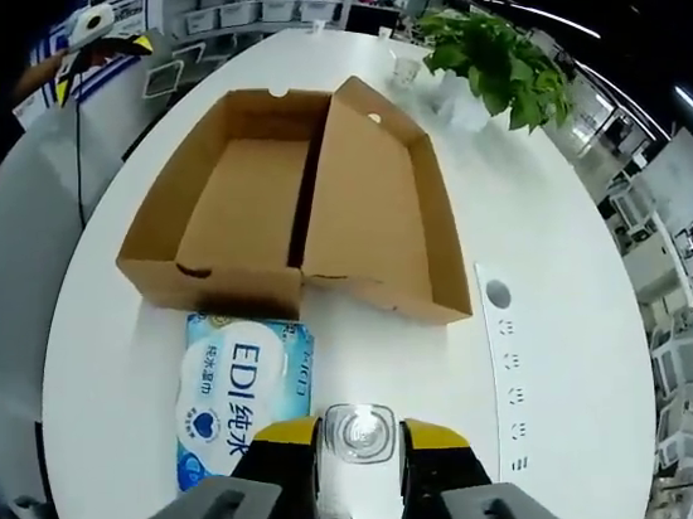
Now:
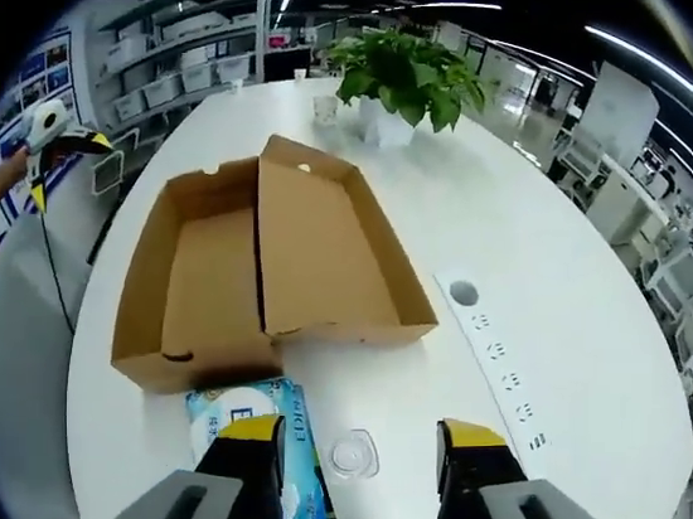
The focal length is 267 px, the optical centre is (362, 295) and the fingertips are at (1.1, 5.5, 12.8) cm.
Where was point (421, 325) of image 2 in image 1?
[454, 310]
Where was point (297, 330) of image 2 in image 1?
[340, 278]
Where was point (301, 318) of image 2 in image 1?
[343, 266]
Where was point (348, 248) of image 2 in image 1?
[402, 211]
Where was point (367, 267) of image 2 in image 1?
[413, 236]
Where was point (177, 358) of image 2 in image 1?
[191, 272]
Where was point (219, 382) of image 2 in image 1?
[230, 310]
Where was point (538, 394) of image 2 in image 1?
[536, 417]
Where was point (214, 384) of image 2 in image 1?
[223, 311]
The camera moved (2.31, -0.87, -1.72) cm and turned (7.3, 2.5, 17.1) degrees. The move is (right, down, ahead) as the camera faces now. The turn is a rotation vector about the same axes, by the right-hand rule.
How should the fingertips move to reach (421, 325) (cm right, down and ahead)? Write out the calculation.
In image 1: (454, 310)
Lens distortion: too large to triangulate
Depth by eye: about 23.4 cm
Right of the camera = (x - centre x) * depth / focal length = (421 - 362) * 23.4 / 267 = 5.2 cm
Down from the camera = (y - centre y) * depth / focal length = (325 - 295) * 23.4 / 267 = 2.6 cm
Offset = (right, down, depth) - fingertips = (5.2, 2.6, 23.4) - (1.1, 5.5, 12.8) = (4.1, -2.9, 10.6) cm
Would closing now pinch that exact spot? no
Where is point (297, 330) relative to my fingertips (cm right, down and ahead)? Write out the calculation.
In image 1: (340, 278)
Lens distortion: small
Without the rotation = (340, 278) rotated by (-7.3, -2.5, -17.1) degrees = (329, 321)
Parallax in x = 329 - 297 = 32 px
Pixels from centre = 329 - 362 = -33 px
Depth = (focal length * move right - pixels from centre * move ahead) / parallax = (267 * 2.31 - (-33) * (-1.72)) / 32 = (616.77 - 56.76) / 32 = 560.01 / 32 = 17.5 cm
Right of the camera = (x - centre x) * depth / focal length = (297 - 362) * 17.5 / 267 = -4.3 cm
Down from the camera = (y - centre y) * depth / focal length = (330 - 295) * 17.5 / 267 = 2.3 cm
Offset = (right, down, depth) - fingertips = (-4.3, 2.3, 17.5) - (1.1, 5.5, 12.8) = (-5.4, -3.2, 4.7) cm
Would closing now pinch that exact spot? no
